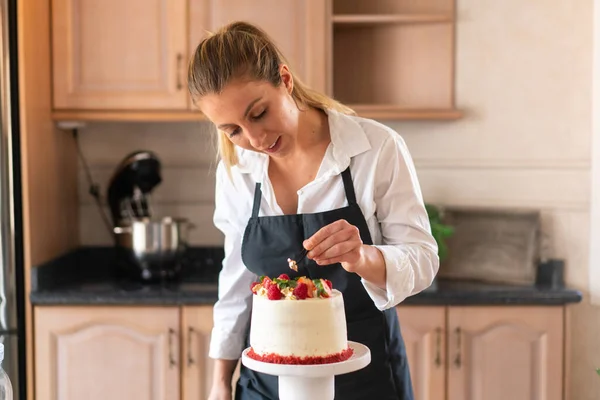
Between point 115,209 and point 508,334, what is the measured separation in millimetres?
1365

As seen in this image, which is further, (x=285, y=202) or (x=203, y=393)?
(x=203, y=393)

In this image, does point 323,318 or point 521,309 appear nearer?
point 323,318

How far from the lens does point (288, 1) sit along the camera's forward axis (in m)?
2.66

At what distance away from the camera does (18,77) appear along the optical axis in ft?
8.07

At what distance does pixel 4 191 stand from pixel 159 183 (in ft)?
1.84

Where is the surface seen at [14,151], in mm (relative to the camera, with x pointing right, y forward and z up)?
(-866, 2475, 147)

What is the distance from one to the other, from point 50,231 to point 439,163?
135 cm

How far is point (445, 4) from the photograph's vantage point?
9.32ft

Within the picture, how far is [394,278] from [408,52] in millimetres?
1682

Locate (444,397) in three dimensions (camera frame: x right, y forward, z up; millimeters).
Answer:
(440, 2486, -602)

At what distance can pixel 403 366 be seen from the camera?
163 cm

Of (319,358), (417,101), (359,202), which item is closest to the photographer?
(319,358)

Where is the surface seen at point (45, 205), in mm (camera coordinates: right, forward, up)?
(-821, 2633, -18)

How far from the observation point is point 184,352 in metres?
2.49

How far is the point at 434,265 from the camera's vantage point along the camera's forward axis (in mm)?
1449

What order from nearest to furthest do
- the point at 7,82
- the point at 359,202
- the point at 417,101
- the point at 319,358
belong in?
1. the point at 319,358
2. the point at 359,202
3. the point at 7,82
4. the point at 417,101

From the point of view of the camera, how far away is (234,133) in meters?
1.41

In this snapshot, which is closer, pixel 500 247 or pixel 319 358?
pixel 319 358

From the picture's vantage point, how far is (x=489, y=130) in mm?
2854

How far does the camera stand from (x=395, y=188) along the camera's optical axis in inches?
58.9

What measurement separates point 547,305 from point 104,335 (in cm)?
135

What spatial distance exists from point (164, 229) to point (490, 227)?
112 cm
